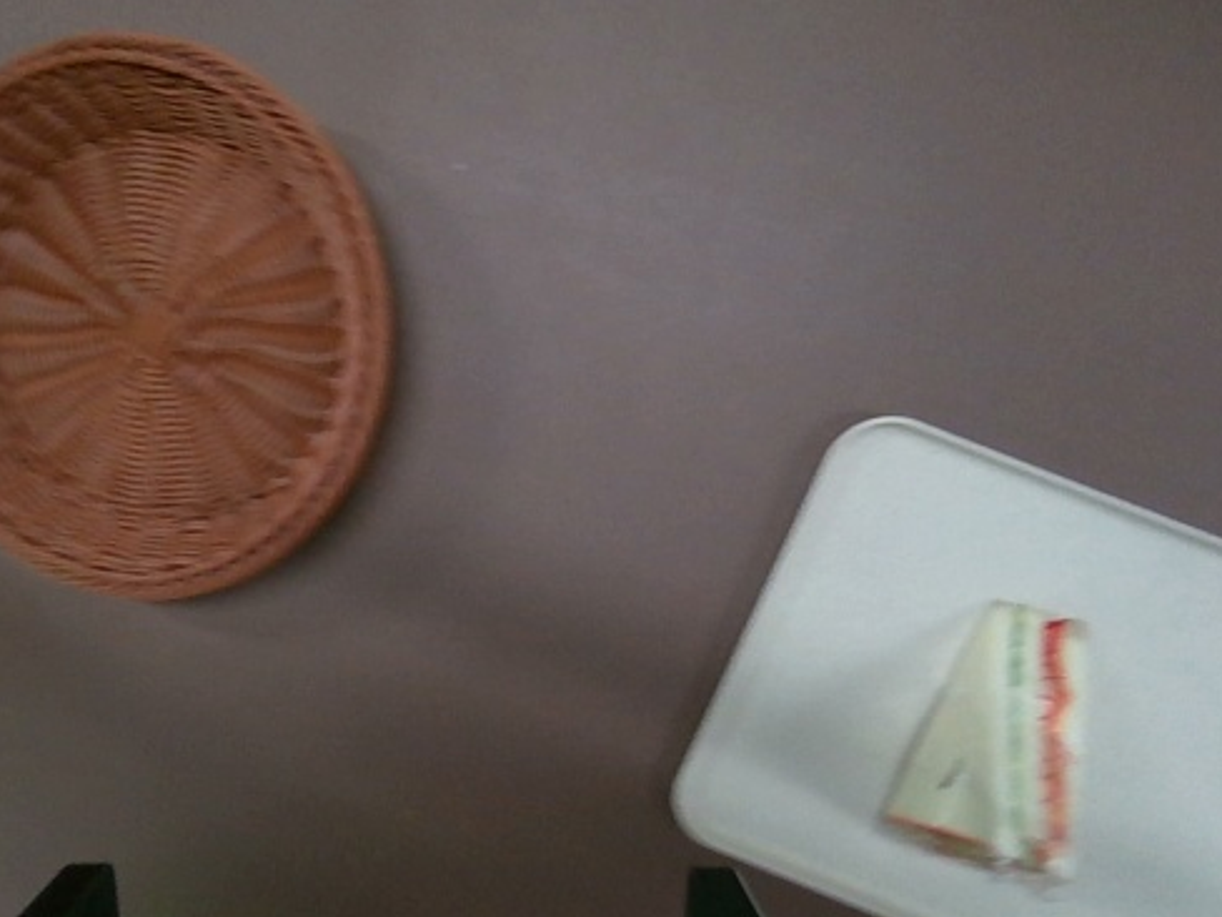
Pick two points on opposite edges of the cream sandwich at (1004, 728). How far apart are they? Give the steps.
True size ≈ 13.9 cm
Opposite edges: (972, 859), (1034, 609)
Apparent size = √((1034 - 972)² + (859 - 609)²) = 258 px
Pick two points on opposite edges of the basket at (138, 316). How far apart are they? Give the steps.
True size ≈ 29.4 cm
Opposite edges: (140, 38), (140, 600)
Apparent size = 600 - 38 = 562 px
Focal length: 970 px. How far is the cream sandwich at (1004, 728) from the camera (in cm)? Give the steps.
Depth = focal length × true size / apparent size = 970 × 13.9 / 258 = 52.3 cm
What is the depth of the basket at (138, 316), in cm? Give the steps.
Depth = focal length × true size / apparent size = 970 × 29.4 / 562 = 50.7 cm
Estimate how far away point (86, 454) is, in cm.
57.9
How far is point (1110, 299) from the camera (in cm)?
49.3
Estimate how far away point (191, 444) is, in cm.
56.7
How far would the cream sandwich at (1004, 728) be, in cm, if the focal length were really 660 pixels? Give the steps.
Depth = focal length × true size / apparent size = 660 × 13.9 / 258 = 35.6 cm
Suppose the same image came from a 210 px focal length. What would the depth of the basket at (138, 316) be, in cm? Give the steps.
Depth = focal length × true size / apparent size = 210 × 29.4 / 562 = 11.0 cm
